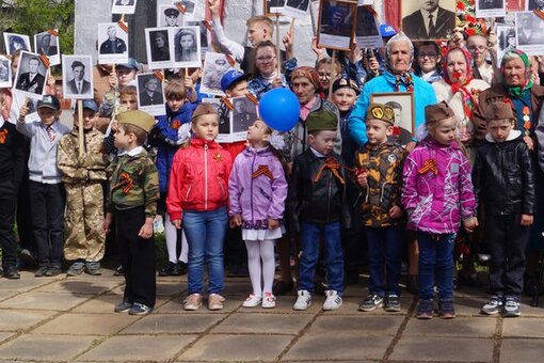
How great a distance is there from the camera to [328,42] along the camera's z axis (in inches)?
335

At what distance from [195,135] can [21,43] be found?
3120mm

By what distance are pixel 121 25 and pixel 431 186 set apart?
4.57 metres

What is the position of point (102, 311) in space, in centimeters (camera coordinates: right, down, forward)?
(-122, 94, 765)

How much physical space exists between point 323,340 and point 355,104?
210 centimetres

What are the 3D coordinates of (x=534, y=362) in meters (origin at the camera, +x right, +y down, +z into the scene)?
(1.53, 1.06, 5.75)

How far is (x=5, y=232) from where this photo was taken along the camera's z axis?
9.16 metres

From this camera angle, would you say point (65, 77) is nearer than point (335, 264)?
No

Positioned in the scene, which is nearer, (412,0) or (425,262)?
(425,262)

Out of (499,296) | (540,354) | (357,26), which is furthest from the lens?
(357,26)

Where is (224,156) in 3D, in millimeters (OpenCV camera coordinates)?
(-351, -192, 7641)

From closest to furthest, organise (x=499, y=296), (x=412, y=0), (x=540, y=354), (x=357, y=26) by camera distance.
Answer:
(x=540, y=354) < (x=499, y=296) < (x=357, y=26) < (x=412, y=0)

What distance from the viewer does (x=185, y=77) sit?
9538 millimetres

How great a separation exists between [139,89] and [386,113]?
2483mm

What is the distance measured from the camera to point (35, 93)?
9.35 m

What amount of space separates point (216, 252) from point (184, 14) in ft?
12.9

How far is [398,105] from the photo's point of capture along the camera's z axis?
7.49 meters

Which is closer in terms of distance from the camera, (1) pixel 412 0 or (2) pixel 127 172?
(2) pixel 127 172

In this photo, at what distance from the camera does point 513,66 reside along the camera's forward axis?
7258 millimetres

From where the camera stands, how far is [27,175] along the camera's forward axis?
930cm

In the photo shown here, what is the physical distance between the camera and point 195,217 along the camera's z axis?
7607 mm

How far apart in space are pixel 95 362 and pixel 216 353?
71cm

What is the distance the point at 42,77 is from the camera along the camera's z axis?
9398 mm
